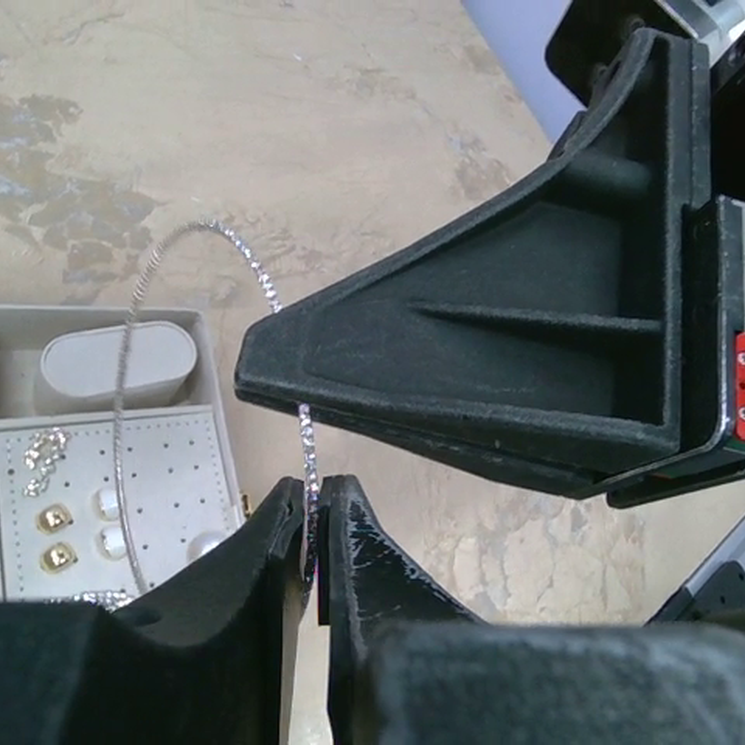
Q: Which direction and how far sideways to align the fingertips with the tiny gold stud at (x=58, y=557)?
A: Close to 11.3 centimeters to the left.
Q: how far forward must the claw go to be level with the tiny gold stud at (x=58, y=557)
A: Approximately 4.6 centimeters.
